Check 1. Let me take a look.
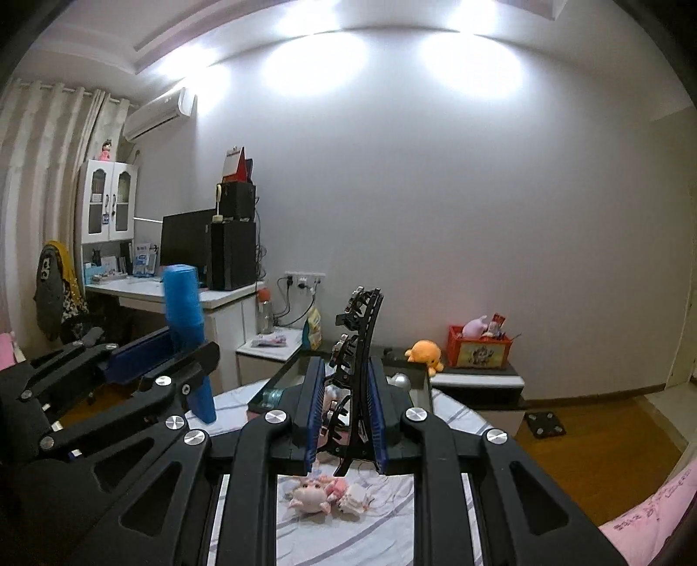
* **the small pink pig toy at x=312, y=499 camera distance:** 23.1 cm
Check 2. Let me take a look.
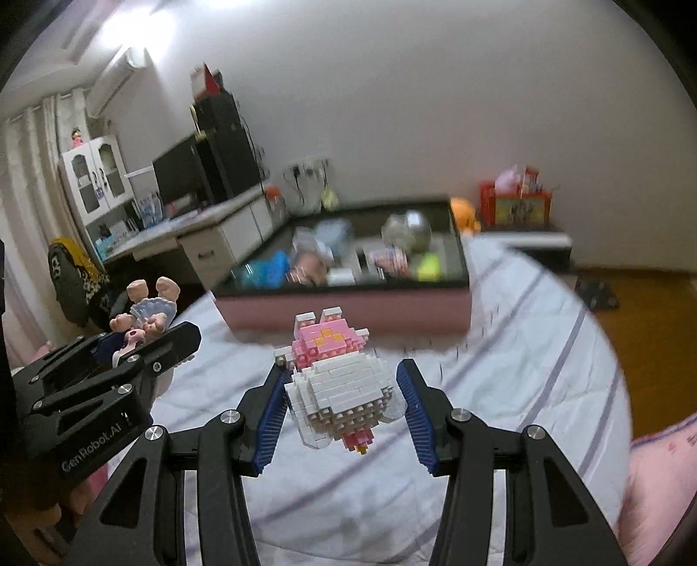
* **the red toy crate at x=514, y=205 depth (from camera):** 93.5 cm
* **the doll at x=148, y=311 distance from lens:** 13.0 cm
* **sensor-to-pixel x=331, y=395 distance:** 8.5 cm
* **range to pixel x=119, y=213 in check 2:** 168.3 cm
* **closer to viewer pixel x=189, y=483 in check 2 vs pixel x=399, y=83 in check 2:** pixel x=189, y=483 in check 2
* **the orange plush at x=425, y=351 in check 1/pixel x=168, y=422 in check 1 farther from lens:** the orange plush at x=425, y=351 in check 1
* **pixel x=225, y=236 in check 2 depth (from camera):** 105.0 cm
